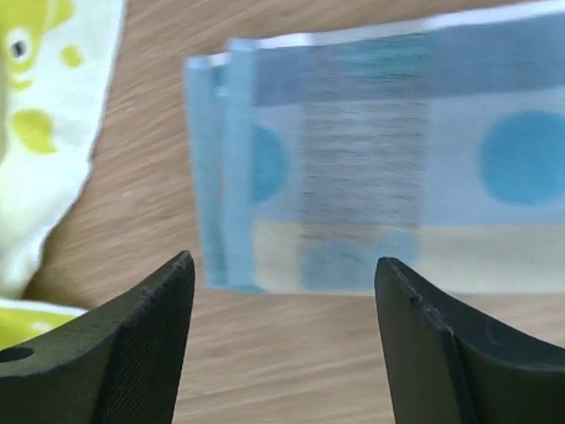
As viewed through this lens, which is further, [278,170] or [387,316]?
[278,170]

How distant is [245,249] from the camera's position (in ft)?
0.899

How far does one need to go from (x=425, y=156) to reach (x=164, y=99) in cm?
15.8

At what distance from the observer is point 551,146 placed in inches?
8.31

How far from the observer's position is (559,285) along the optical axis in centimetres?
23.2

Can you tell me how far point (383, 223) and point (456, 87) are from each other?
0.241 feet

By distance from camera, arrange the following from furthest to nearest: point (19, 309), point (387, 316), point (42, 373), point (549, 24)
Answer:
point (19, 309)
point (549, 24)
point (387, 316)
point (42, 373)

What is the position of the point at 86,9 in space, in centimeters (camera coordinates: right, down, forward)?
(-12.0, -12.4, 29.9)

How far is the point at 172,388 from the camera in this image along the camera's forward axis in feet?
0.405

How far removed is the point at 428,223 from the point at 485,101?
63 mm

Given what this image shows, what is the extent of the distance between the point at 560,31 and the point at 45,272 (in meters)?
0.338

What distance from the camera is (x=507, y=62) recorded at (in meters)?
0.212

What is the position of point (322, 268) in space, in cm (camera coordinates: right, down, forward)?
(2.2, 3.1, 26.4)

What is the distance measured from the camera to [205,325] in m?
0.303

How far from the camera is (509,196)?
0.219 meters

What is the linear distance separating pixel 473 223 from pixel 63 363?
20.3 centimetres

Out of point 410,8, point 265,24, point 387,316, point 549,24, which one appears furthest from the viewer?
point 265,24

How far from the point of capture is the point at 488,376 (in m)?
0.066

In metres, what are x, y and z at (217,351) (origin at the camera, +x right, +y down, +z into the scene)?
(-0.040, 0.086, 0.303)

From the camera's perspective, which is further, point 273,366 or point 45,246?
point 45,246

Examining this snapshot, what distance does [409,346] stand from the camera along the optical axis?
10.8 cm

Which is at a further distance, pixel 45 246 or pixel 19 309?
pixel 45 246

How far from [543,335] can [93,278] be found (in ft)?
0.894
